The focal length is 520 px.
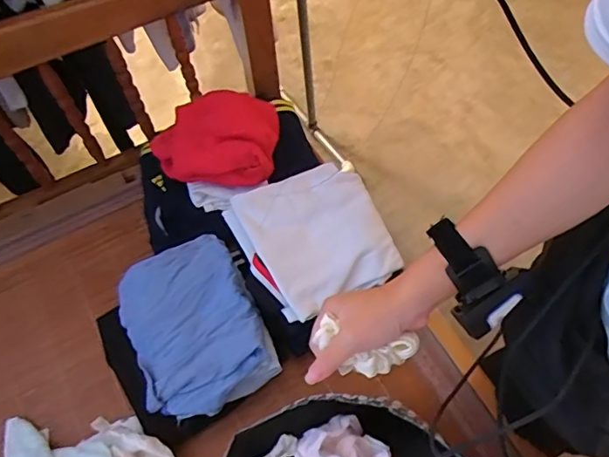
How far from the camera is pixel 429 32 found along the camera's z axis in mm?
1810

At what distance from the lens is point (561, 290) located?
43.1 centimetres

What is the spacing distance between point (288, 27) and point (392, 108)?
1.682 ft

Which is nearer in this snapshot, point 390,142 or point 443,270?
point 443,270

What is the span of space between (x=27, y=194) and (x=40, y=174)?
5.3cm

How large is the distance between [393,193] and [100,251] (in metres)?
0.789

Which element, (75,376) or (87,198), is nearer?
(75,376)

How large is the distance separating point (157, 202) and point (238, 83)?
1.090 m

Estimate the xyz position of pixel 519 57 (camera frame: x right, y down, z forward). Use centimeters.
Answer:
(69.6, -55.1, 171.4)

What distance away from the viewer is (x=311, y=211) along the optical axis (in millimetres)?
802

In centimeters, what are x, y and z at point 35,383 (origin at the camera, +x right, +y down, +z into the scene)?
(-42.3, 24.3, 81.3)

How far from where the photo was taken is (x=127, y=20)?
845 millimetres

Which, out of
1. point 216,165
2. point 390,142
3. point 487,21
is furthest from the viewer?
point 487,21

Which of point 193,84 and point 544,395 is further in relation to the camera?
point 193,84

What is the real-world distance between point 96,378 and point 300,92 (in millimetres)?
1248

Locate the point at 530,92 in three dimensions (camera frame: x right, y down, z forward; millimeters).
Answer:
(679, -410, 1592)

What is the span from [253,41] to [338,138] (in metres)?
0.582

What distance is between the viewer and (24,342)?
85.1cm

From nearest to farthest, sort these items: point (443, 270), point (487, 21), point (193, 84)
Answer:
point (443, 270) → point (193, 84) → point (487, 21)

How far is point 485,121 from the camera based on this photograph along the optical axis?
1.570 meters

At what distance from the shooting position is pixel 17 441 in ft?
2.505

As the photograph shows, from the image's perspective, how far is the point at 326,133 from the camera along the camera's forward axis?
5.090 feet

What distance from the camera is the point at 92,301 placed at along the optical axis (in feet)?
2.921
